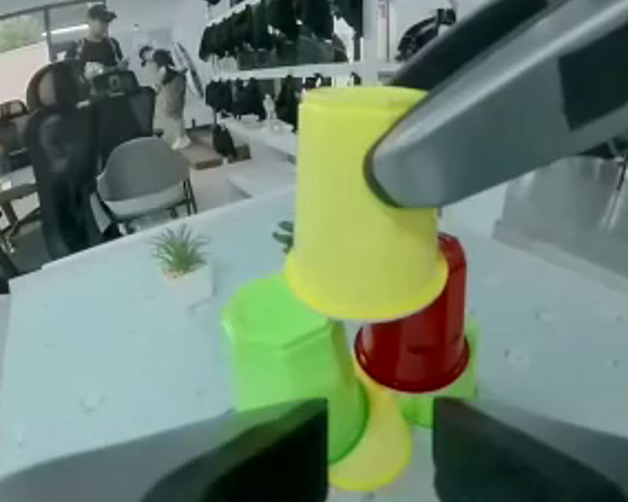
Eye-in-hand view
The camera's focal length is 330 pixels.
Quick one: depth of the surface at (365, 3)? 963mm.
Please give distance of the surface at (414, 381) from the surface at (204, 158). 4216mm.
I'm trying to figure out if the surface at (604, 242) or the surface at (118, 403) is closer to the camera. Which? The surface at (118, 403).
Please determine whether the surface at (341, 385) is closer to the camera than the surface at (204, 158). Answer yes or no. Yes.
